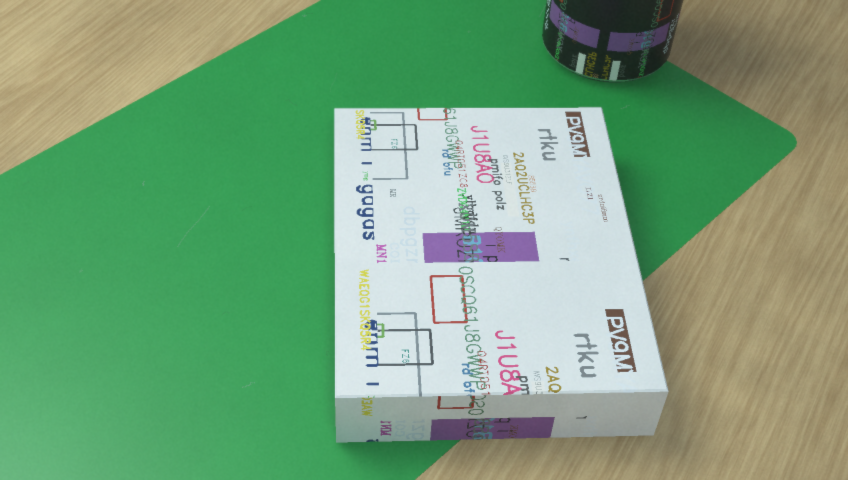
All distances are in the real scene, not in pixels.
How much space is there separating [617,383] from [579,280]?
5.5 cm

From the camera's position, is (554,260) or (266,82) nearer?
(554,260)

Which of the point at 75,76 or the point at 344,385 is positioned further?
the point at 75,76

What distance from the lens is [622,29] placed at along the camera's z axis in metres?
0.619

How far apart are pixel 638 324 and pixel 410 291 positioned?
9.7 centimetres

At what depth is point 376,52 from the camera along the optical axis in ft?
2.165

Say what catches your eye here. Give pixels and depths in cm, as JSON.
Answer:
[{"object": "box", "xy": [487, 279], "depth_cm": 50.5}]

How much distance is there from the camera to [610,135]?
0.621 meters

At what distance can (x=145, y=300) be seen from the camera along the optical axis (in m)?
0.532

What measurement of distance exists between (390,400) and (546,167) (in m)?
0.151

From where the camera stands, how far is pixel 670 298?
0.546 m

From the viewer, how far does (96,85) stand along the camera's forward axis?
0.631 metres

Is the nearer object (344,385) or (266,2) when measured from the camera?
(344,385)

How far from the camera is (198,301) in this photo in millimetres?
533

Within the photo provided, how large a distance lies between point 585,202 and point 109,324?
0.732ft

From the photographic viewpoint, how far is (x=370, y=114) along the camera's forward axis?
574 millimetres

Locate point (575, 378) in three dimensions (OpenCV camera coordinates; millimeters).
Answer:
(61, 56, 471)

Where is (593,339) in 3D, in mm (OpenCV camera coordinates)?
(71, 41, 485)
